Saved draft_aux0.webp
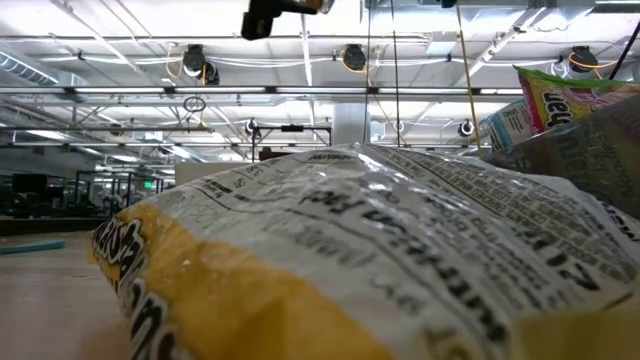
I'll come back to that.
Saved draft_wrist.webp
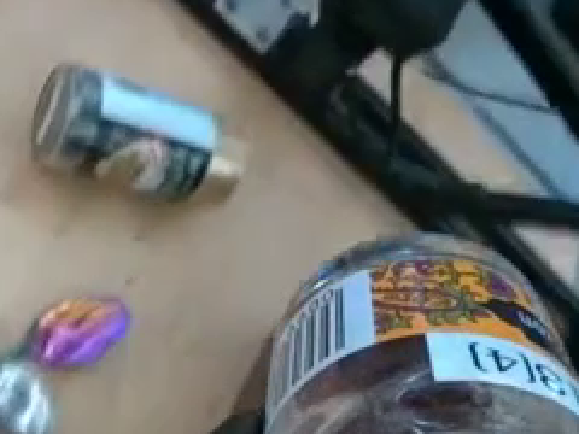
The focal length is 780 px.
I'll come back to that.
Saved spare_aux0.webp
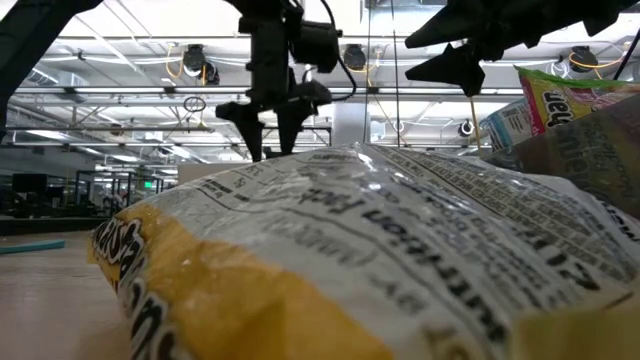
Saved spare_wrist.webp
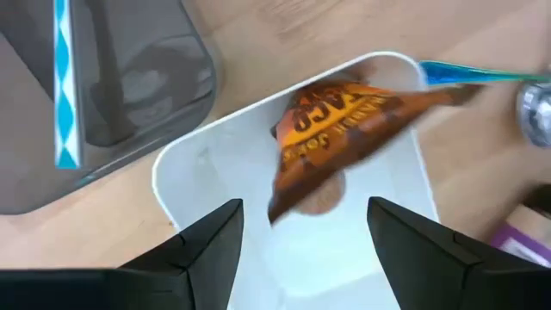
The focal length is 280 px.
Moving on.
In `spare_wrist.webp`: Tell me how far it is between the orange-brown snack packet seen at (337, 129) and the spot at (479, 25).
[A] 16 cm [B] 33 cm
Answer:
A
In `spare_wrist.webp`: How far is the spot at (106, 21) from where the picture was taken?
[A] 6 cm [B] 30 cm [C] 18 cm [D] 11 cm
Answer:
C
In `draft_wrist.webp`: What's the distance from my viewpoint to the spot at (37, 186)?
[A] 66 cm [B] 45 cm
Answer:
B
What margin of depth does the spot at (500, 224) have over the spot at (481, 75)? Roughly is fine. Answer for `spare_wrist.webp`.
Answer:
4 cm
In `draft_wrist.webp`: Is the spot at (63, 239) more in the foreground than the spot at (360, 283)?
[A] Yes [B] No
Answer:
B
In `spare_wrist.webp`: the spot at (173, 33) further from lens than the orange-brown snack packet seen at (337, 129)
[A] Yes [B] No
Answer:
A
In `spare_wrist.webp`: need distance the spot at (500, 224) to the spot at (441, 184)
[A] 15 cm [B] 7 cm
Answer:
B
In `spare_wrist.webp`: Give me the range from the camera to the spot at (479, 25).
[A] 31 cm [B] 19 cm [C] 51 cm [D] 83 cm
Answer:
B
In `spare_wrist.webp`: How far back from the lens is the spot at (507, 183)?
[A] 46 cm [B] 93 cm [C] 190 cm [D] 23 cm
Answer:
D
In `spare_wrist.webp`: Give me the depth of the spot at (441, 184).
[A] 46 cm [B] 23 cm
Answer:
B
